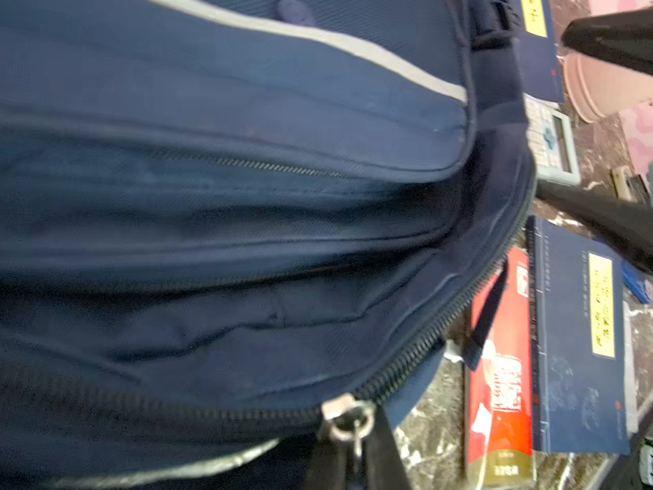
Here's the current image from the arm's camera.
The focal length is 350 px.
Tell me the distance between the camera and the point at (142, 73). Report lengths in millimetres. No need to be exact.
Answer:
The depth is 85 mm.
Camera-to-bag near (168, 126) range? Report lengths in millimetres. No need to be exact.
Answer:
It's 85 mm away.
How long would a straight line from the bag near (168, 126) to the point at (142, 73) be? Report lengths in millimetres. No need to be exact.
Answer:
Straight line: 14 mm.
